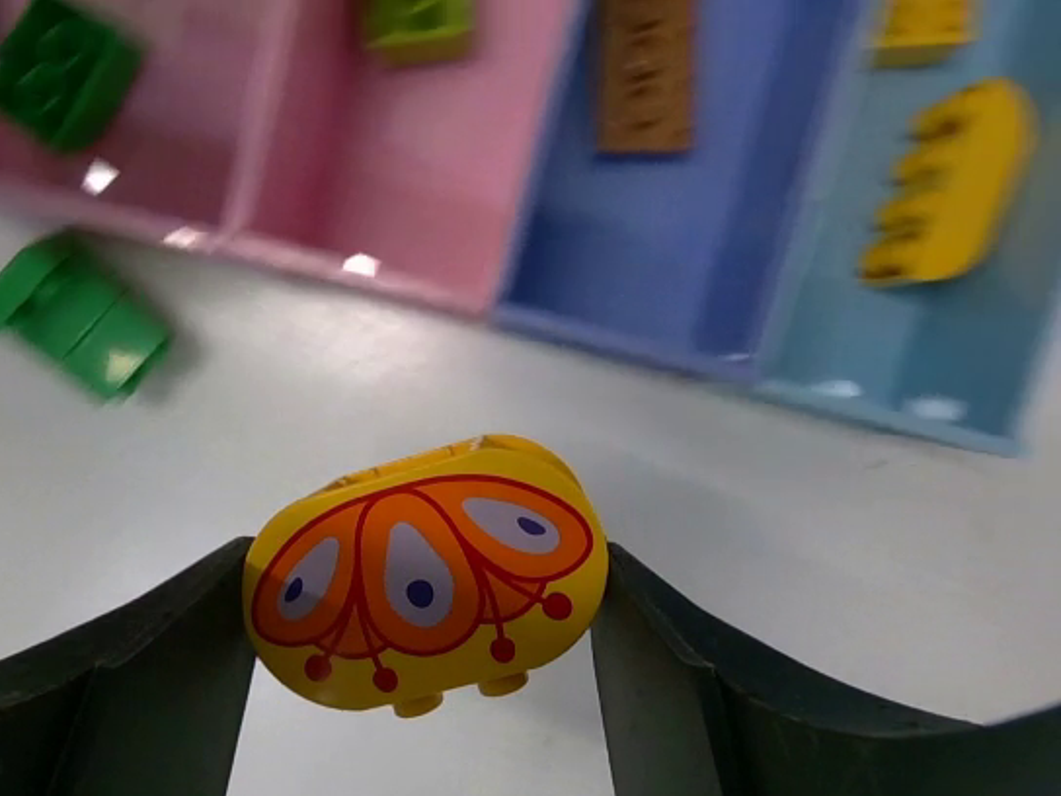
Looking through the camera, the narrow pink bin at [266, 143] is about 20.8 cm away.
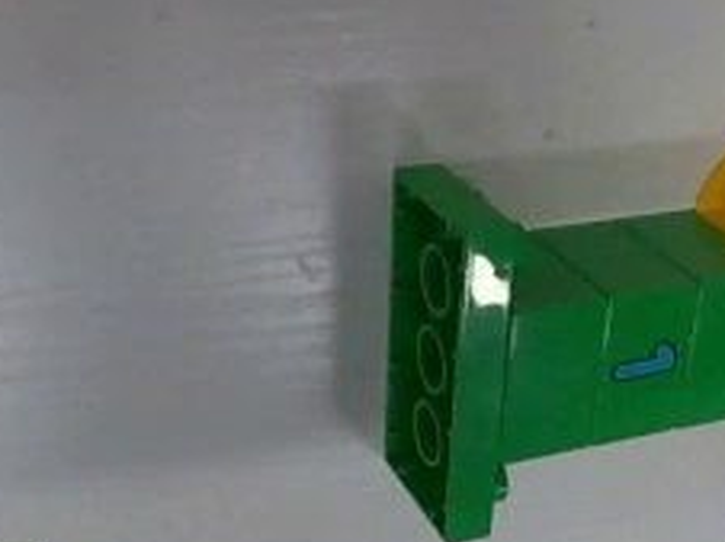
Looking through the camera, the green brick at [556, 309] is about 21.8 cm away.
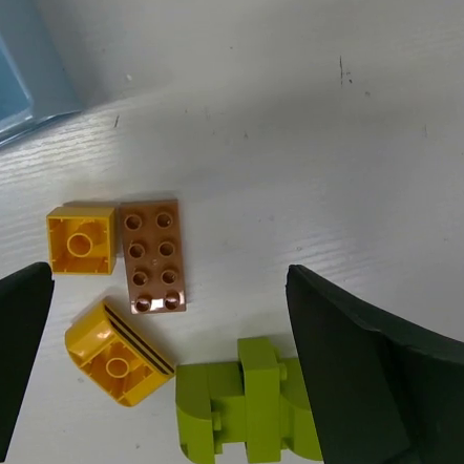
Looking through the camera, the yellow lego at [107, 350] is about 23.0 cm away.
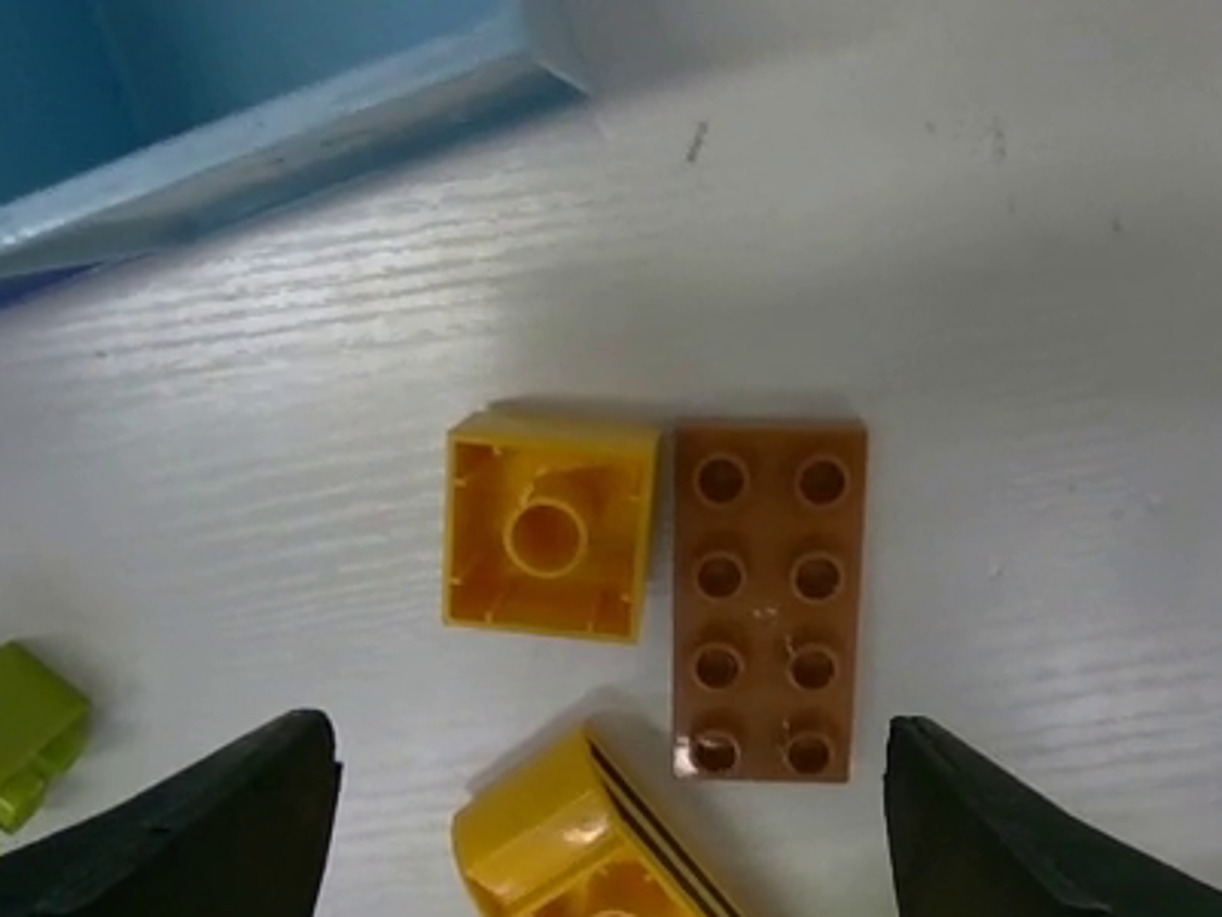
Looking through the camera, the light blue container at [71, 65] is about 17.1 cm away.
